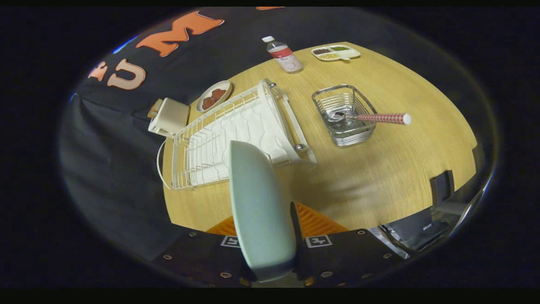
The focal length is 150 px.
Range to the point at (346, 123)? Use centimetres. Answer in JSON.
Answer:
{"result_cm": 28.2}
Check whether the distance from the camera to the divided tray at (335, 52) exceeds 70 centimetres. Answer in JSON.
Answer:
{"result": false}
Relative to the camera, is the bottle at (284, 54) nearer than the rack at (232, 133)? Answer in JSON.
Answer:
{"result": true}
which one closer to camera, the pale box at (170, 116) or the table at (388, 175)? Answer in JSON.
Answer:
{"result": "table"}
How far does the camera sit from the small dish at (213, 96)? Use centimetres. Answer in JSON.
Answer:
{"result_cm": 51.9}
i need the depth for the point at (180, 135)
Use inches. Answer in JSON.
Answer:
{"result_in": 19.4}
